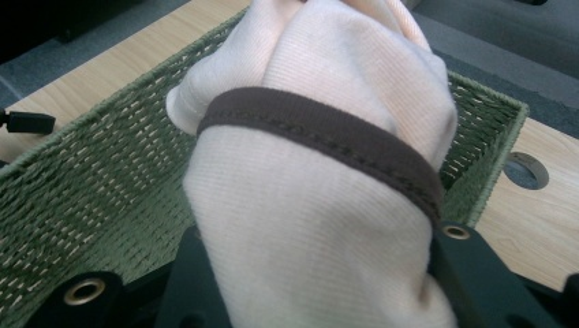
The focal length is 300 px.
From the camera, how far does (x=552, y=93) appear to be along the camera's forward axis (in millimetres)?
1242

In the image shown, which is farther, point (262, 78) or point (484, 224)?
point (484, 224)

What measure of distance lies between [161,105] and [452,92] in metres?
0.255

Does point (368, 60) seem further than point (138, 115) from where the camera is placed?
No

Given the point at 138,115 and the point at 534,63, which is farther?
the point at 534,63

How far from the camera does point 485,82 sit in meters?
1.273

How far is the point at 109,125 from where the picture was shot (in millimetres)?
231

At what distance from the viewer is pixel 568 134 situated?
1132 millimetres

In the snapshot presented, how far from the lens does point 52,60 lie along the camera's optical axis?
4.021ft

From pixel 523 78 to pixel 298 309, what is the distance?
1652mm

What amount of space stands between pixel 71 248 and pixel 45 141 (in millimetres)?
117

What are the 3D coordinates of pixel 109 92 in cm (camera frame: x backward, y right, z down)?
(-38.4, -23.3, -9.3)

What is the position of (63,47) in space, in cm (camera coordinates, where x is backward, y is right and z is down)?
(-127.2, -97.4, -50.3)

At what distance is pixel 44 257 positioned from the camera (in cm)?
24.8

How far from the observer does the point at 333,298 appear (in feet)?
0.183

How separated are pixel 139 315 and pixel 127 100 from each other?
0.670 feet

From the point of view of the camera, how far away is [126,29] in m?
1.354
